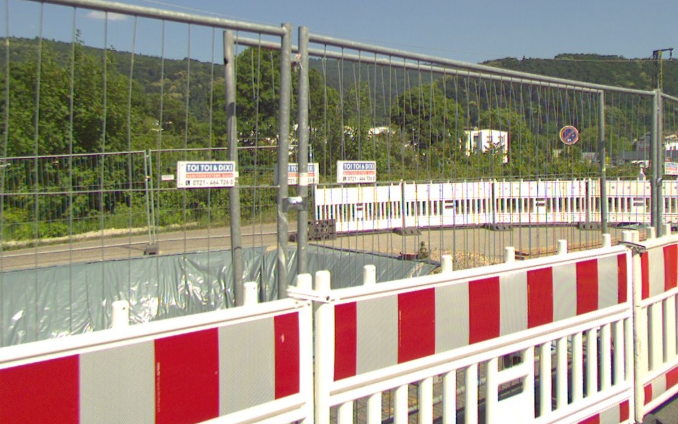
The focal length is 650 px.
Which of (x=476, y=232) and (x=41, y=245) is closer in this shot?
(x=476, y=232)

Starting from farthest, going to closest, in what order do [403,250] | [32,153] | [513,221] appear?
[32,153], [513,221], [403,250]

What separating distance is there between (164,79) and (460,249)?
864cm

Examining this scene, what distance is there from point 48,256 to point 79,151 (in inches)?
204

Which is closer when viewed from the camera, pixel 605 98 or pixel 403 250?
pixel 605 98

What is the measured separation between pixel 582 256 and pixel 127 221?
11977 millimetres

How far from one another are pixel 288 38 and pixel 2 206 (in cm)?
1733

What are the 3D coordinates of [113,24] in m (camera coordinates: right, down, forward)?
(-0.74, -0.59, 2.05)

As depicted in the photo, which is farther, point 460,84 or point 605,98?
point 605,98

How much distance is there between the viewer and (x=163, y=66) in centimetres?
224

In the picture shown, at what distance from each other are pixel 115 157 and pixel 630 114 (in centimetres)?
1517

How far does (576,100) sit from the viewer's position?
15.3ft

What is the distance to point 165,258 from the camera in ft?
39.9

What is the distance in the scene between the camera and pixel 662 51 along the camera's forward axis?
46.9 m

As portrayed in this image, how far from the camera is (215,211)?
1762 cm

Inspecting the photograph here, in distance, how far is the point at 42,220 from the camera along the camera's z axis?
17276 millimetres

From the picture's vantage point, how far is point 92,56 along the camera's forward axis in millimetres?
17867

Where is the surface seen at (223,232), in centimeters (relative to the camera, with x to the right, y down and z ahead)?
(-284, 47, 1591)

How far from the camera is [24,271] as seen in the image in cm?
1137

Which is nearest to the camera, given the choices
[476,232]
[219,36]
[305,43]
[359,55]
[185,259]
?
[219,36]

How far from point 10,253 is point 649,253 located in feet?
42.3

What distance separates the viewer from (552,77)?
389 cm

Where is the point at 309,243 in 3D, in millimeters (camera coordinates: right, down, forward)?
(-585, 604, 13027)
